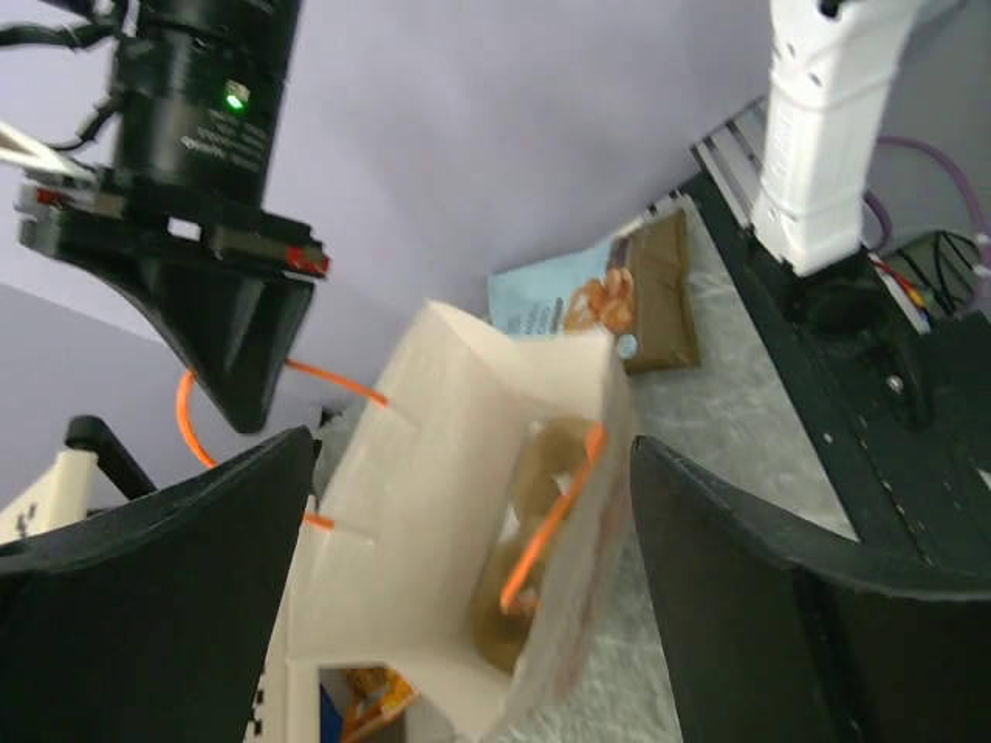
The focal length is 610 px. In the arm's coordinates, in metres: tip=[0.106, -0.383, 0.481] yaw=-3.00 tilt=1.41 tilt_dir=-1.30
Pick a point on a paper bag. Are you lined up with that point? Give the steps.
Paper bag: pixel (414, 502)
Spot straight below the gripper: (864, 620)
Offset right in the image ~ -0.195 m
Offset up in the image ~ 0.058 m
Image right, in the arm's axes = (cos(yaw), sin(yaw)) = (cos(-3.00), sin(-3.00)) = (-0.990, -0.141)
Image up, in the arm's axes = (-sin(yaw), cos(yaw)) = (0.141, -0.990)
Move = offset right * image right + offset up * image up = -0.195 * (-0.990, -0.141) + 0.058 * (0.141, -0.990) = (0.201, -0.030) m
Target = tip + move = (0.106, -0.383) + (0.201, -0.030) = (0.307, -0.413) m
Length of the move = sqrt(0.201**2 + (-0.030)**2) = 0.203 m
Lined up (within 0.02 m)? 0.203 >= 0.02, so no
